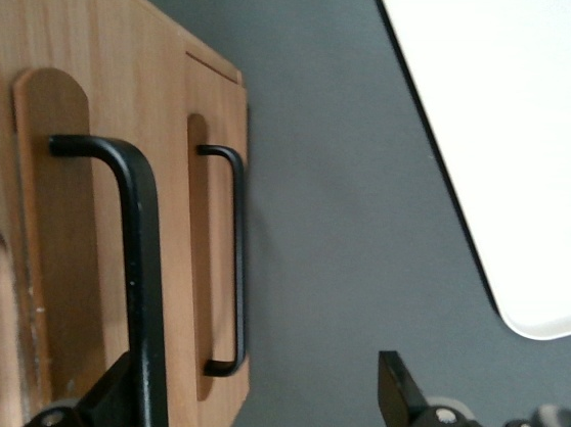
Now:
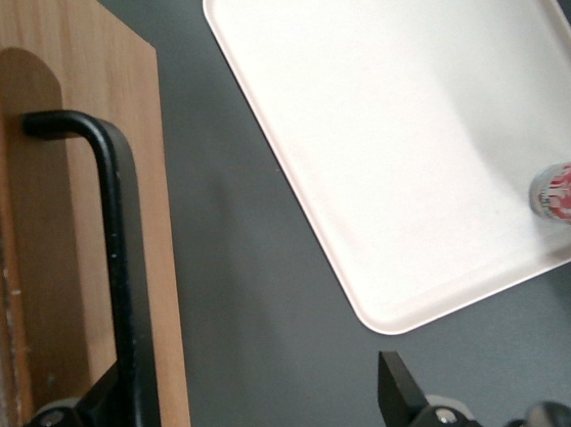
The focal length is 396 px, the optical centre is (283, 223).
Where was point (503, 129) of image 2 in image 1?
out of view
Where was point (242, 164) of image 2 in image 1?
[391, 148]
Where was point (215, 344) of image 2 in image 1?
[339, 332]
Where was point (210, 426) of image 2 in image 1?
[325, 411]
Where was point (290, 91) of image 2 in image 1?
[457, 71]
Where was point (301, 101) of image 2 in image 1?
[469, 83]
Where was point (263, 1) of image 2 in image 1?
out of view
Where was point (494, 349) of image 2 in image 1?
out of view
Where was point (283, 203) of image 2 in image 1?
[433, 193]
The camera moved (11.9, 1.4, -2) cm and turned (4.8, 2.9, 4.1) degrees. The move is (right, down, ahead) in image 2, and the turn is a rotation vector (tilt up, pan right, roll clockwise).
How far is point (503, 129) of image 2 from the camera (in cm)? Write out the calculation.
Match in image 1: out of view, so can't triangulate
Depth by eye ≈ 35.1 cm
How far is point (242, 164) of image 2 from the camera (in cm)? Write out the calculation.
Match in image 1: (391, 148)
Lens distortion: small
Corrected for the turn = (391, 148) rotated by (-4.8, -2.9, -4.1) degrees = (364, 176)
Disparity in x = 364 - 242 = 122 px
Pixels from centre = 364 - 283 = 81 px
Depth = (focal length × move right - pixels from centre × move ahead) / disparity = (396 × 11.9 - 81 × (-2)) / 122 = (4712.4 - (-162)) / 122 = 4874.4 / 122 = 40.0 cm
